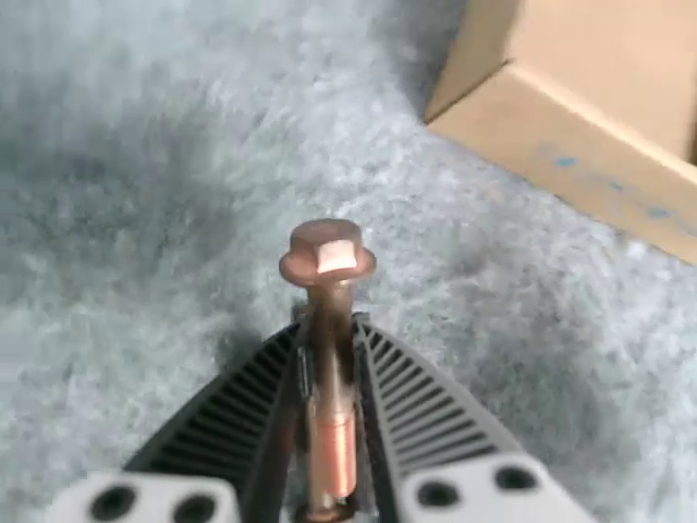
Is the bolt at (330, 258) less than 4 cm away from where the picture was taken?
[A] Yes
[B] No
B
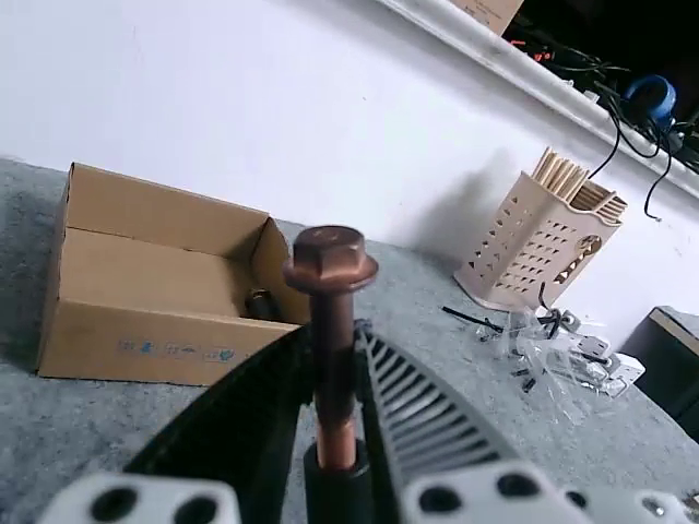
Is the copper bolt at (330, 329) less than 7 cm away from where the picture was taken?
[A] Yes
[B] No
B
